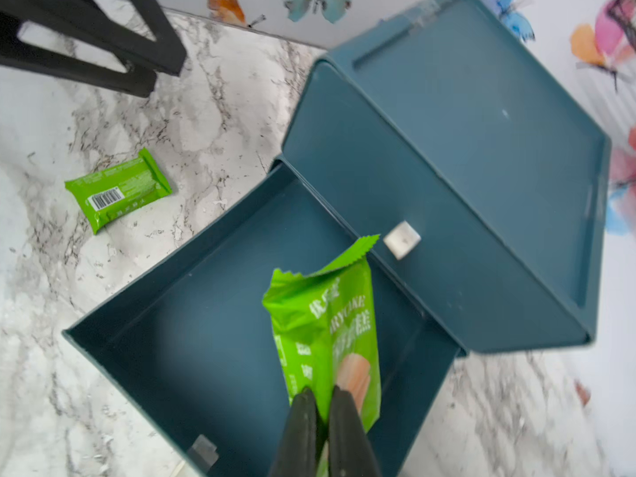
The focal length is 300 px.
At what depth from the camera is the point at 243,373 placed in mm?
210

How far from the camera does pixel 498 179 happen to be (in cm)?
16.7

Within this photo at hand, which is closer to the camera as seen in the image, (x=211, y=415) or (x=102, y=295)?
(x=211, y=415)

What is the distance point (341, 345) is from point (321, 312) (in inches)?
0.72

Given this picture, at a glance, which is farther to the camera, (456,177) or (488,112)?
(488,112)

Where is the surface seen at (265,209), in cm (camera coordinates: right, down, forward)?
(-4.6, -2.3, 26.0)

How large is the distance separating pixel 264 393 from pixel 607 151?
0.318 meters

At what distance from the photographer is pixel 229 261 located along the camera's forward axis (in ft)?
0.772

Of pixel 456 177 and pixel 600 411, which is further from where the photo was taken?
pixel 600 411

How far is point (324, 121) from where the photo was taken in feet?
0.530

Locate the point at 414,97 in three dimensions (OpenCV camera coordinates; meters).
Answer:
(0.052, -0.071, 0.162)

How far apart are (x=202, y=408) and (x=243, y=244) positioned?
0.113 m

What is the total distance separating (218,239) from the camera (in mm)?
227

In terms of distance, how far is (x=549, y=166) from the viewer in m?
0.195

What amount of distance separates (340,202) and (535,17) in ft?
1.810

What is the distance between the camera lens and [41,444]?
0.211 metres

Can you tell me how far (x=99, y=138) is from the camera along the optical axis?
0.311 m

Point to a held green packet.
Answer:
[324, 330]
